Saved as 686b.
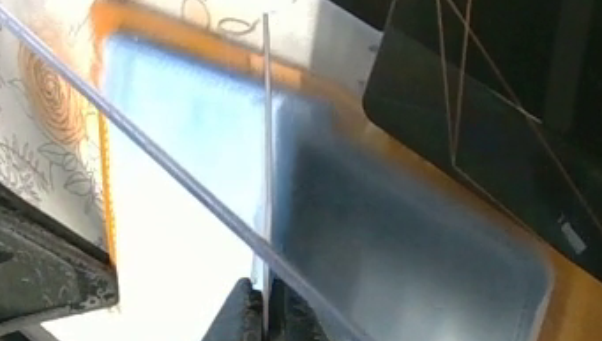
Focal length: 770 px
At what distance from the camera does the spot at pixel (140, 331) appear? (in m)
0.252 metres
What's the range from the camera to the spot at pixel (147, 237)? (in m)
0.229 metres
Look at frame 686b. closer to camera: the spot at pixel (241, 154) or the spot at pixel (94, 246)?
The spot at pixel (241, 154)
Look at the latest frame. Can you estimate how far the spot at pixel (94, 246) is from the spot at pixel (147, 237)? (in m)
0.023 metres
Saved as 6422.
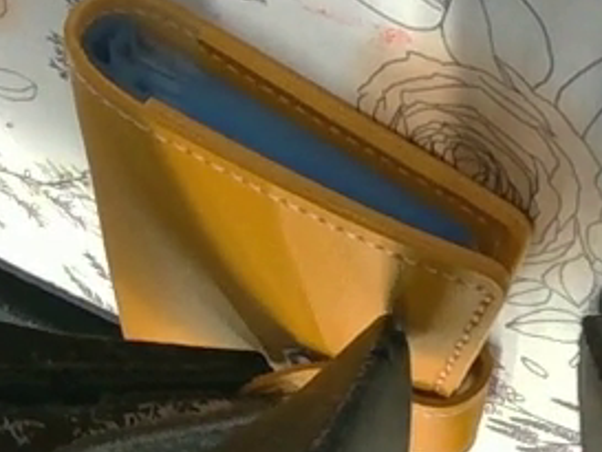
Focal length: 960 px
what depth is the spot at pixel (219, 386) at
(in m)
0.168 metres
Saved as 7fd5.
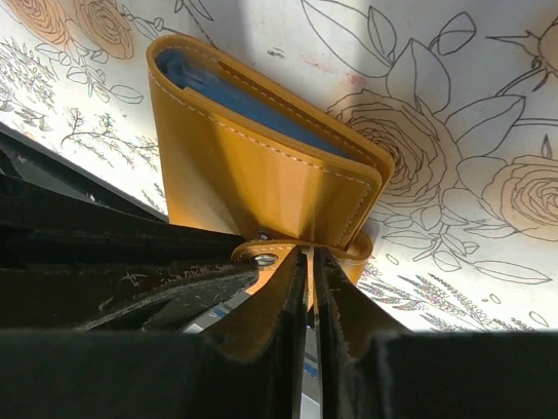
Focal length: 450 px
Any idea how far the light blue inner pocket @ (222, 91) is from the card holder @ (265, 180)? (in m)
0.028 metres
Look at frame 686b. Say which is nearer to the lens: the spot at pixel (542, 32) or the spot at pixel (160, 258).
The spot at pixel (542, 32)
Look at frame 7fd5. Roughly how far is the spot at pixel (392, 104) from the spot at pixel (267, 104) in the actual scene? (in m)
0.037 metres
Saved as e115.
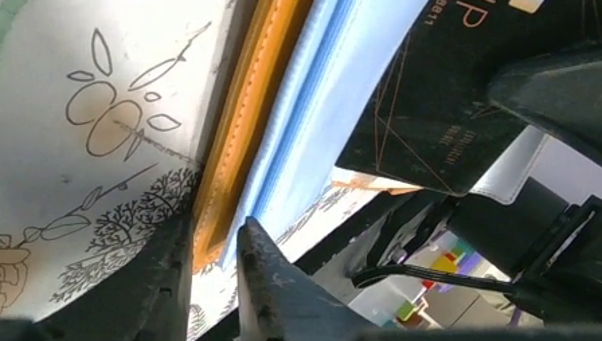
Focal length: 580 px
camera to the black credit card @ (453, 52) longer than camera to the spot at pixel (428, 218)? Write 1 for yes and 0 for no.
0
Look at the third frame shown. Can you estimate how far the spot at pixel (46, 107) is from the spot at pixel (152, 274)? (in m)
0.159 metres
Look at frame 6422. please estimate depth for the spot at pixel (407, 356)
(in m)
0.153 metres
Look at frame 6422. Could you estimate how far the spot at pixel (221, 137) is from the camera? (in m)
0.144 metres
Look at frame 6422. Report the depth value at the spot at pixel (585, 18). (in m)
0.103 metres
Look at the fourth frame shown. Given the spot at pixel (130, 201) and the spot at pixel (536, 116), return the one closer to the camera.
The spot at pixel (130, 201)
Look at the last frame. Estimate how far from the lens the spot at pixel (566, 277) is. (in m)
0.363 metres
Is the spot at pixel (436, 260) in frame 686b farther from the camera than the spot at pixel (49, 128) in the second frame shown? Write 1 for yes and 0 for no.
0
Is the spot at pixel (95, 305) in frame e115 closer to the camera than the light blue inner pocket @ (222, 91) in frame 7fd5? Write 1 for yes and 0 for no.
1
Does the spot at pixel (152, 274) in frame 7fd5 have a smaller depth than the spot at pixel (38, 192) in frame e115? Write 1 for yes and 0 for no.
0
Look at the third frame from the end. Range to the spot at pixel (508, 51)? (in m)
0.114 metres
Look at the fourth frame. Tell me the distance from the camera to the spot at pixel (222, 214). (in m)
0.151 metres
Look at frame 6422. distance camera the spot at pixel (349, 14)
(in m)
0.127 metres
